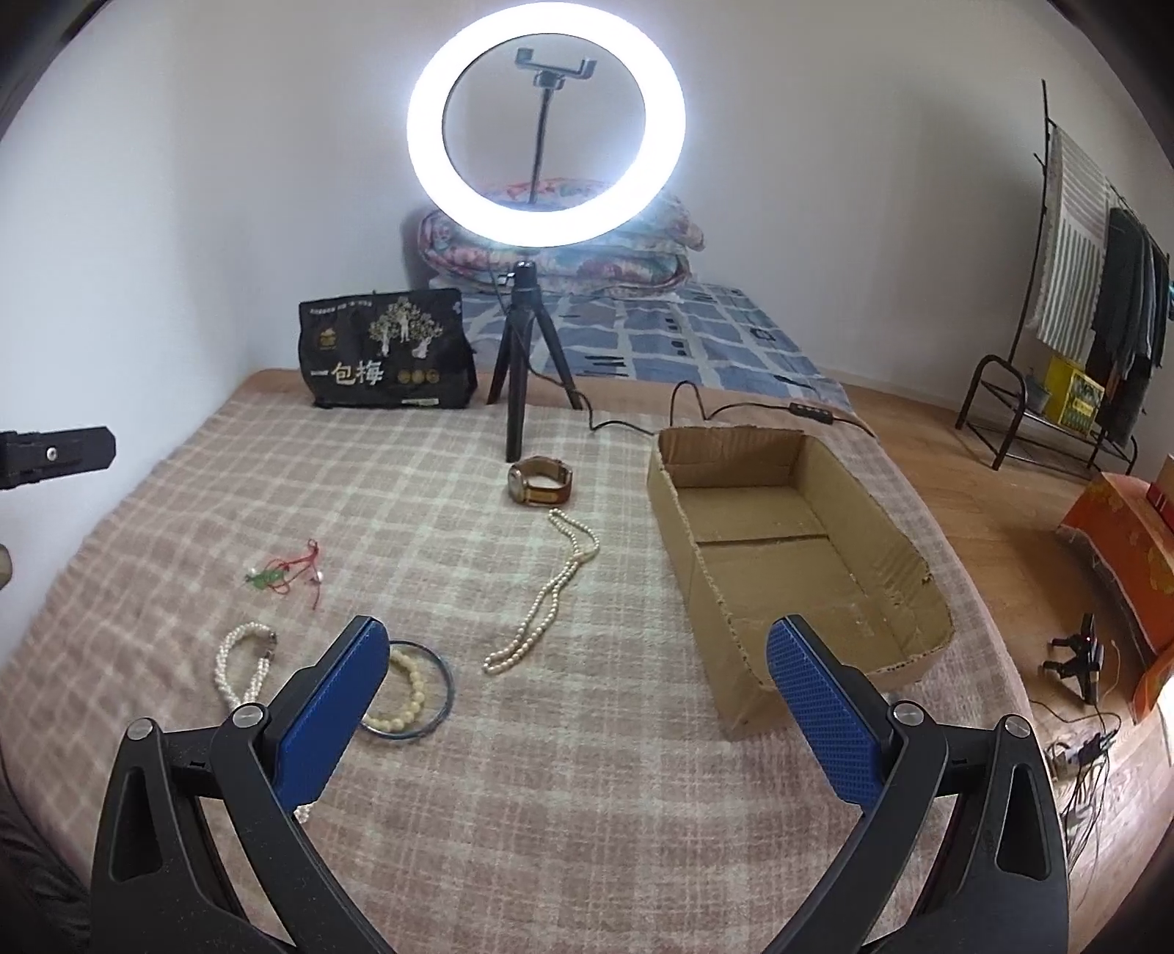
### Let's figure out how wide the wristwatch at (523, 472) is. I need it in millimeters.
63 millimeters

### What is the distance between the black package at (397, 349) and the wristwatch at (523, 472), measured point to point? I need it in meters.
0.243 meters

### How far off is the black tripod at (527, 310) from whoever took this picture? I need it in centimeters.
43.9 centimeters

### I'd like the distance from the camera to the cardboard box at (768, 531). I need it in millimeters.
370 millimeters

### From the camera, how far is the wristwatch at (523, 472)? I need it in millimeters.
429 millimeters

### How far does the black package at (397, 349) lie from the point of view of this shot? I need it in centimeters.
50.7 centimeters

